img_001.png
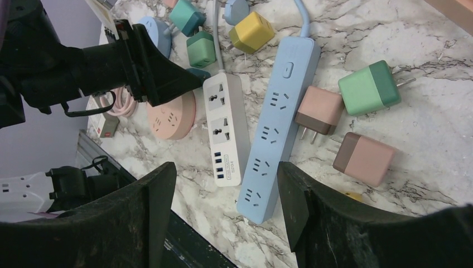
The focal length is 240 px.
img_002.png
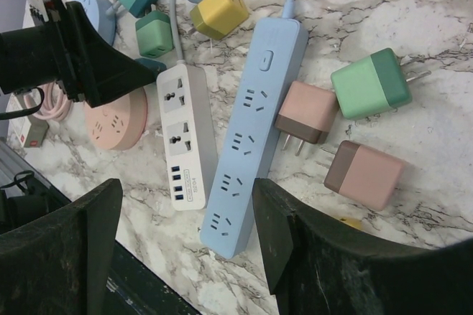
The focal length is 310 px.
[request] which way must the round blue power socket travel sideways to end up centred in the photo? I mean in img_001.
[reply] right
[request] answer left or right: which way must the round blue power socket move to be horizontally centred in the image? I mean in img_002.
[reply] right
